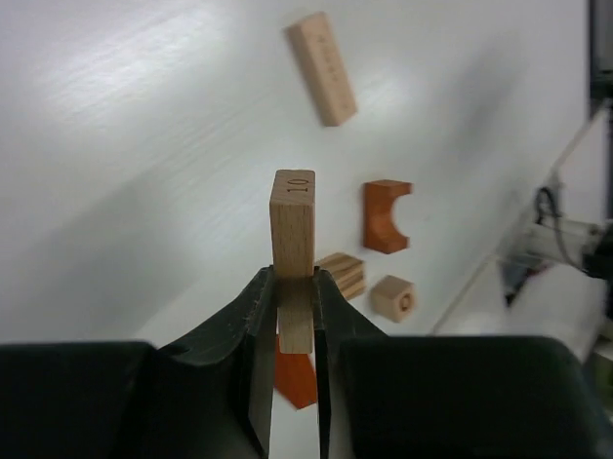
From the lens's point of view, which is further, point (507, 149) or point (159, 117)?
point (507, 149)

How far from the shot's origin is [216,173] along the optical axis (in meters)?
0.247

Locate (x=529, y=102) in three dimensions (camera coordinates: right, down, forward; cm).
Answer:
(29.8, -17.0, 50.2)

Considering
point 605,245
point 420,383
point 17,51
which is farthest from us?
point 605,245

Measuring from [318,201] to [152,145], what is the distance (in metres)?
0.133

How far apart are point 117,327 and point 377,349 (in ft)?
0.763

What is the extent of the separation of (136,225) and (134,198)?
0.016 metres

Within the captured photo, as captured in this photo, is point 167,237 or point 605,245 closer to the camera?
point 167,237

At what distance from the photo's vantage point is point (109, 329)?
0.225 m

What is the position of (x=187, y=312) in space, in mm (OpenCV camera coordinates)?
(-79, 55, 255)

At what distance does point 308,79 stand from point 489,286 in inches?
15.97

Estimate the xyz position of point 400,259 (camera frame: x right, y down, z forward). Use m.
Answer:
(0.097, 0.031, 0.393)

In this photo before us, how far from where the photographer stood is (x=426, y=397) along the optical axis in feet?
0.101

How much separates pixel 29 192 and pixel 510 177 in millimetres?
529

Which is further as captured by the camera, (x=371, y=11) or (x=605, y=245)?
(x=605, y=245)

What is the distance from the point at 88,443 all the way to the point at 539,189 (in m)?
0.652

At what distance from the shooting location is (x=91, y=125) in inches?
7.81

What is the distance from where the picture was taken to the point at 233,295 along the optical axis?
27.5 cm

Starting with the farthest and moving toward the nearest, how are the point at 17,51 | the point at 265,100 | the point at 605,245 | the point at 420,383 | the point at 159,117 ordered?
the point at 605,245 > the point at 265,100 > the point at 159,117 > the point at 17,51 > the point at 420,383

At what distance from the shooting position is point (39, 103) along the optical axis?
7.22 inches

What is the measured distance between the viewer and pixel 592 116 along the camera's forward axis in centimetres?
66.6

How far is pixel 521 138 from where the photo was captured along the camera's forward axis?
1.671ft

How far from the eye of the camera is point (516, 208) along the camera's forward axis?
542 millimetres
